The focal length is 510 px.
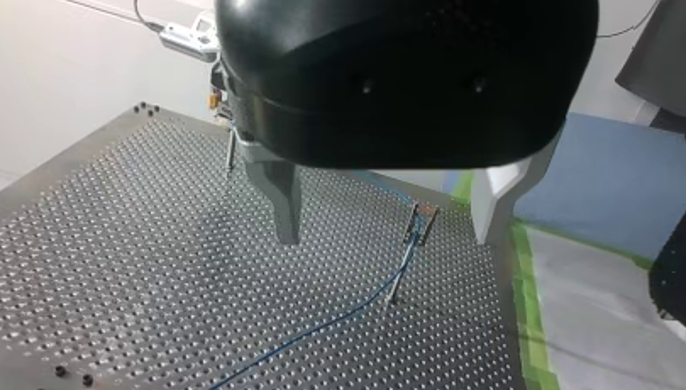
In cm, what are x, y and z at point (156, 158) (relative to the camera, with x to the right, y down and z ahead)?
(-33.6, -6.5, 93.8)

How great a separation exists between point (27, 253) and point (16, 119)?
1.318 metres

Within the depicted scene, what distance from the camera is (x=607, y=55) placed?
149.8 centimetres

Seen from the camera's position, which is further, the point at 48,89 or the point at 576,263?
the point at 48,89

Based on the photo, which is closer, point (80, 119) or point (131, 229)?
point (131, 229)

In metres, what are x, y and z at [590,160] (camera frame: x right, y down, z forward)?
(0.631, -0.088, 1.317)

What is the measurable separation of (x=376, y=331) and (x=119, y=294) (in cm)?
33.5

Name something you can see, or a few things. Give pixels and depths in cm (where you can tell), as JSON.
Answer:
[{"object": "cable", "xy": [324, 326]}, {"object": "clip post", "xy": [422, 217], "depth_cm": 71.5}]

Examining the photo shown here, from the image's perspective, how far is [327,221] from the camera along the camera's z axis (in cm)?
90.0

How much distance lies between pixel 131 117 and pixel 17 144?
1015 mm

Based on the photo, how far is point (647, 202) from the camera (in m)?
1.222

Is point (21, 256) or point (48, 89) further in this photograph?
point (48, 89)

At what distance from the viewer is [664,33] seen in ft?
4.641

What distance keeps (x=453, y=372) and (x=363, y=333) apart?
0.127 meters

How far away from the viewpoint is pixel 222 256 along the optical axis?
751 millimetres

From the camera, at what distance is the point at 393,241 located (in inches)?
35.36

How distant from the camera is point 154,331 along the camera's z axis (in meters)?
0.606

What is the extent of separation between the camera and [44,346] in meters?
0.553
